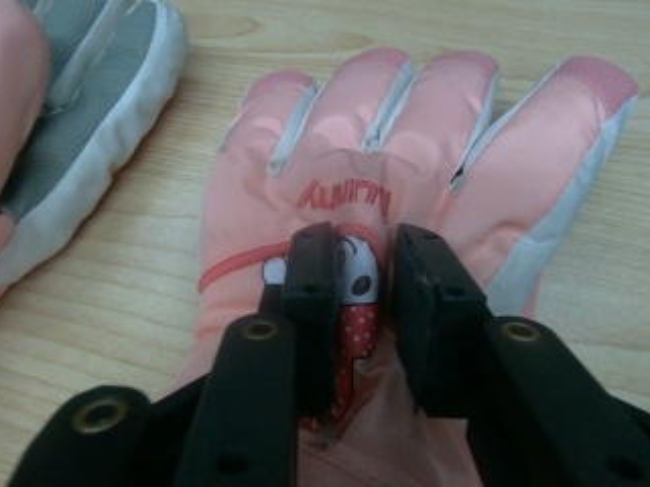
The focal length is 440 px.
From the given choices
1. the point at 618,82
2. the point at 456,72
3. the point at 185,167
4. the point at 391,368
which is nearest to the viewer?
the point at 391,368

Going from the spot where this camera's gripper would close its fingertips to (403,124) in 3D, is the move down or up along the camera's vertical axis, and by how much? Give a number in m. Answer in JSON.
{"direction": "up", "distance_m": 0.041}

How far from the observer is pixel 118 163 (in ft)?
0.481

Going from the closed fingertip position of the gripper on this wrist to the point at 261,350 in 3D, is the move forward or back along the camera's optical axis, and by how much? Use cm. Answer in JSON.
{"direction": "back", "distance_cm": 4.7}

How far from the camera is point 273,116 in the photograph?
137 millimetres

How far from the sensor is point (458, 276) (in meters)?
0.079

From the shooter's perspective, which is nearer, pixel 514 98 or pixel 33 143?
pixel 33 143

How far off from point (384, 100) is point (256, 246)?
61mm

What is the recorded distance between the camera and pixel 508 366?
0.062 m

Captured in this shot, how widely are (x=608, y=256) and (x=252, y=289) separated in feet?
0.389

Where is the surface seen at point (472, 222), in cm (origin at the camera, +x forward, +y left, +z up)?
(10.7, -3.6, 0.5)

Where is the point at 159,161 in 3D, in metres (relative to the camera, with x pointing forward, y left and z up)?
(0.162, 0.061, 0.030)

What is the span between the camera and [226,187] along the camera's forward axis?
0.125 meters

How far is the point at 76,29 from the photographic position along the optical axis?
0.499ft

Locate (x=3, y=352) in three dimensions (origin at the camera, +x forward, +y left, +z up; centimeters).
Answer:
(13.3, 9.8, -3.3)

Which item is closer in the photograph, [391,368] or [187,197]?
[391,368]

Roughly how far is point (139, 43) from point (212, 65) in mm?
39

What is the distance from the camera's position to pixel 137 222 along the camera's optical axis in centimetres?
15.2

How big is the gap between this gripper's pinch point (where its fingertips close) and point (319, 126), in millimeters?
46

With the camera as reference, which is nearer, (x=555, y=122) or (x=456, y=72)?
(x=555, y=122)

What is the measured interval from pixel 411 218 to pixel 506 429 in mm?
60

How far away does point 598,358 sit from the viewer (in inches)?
5.20

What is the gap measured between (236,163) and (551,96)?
0.088m

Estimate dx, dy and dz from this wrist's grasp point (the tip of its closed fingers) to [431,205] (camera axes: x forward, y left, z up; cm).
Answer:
(0.1, -2.0, 1.6)

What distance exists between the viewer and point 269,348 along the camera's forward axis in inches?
2.59

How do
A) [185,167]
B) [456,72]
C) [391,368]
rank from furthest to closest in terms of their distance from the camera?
1. [185,167]
2. [456,72]
3. [391,368]

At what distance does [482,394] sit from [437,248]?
30 millimetres
